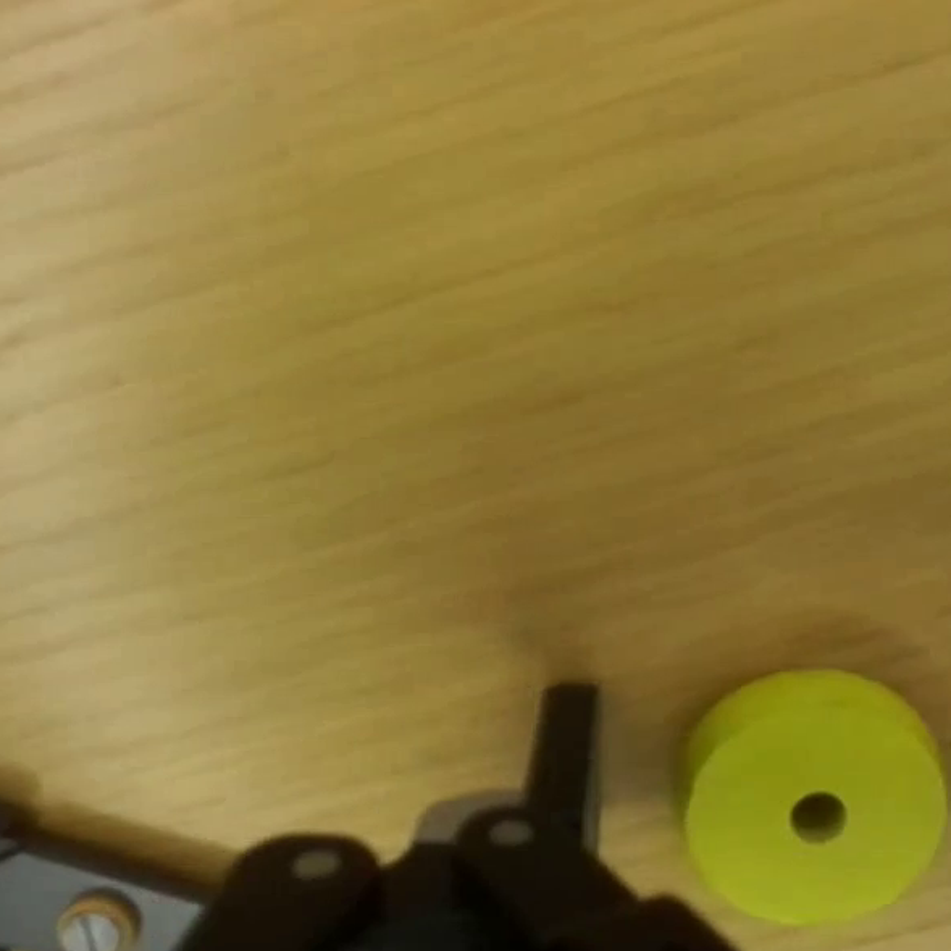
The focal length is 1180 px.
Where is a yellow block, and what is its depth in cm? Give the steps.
Location: (809, 788)
Edges: (683, 810), (943, 781)
Span in the image = √((943 − 683)² + (810 − 781)²) = 262 px
True span ≈ 3.6 cm
Distance = focal length × true span ÷ span in the image = 1180 × 3.6 ÷ 262 = 16.2 cm
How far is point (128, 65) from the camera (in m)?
0.137
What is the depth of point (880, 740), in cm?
15.9
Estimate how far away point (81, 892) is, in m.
0.171
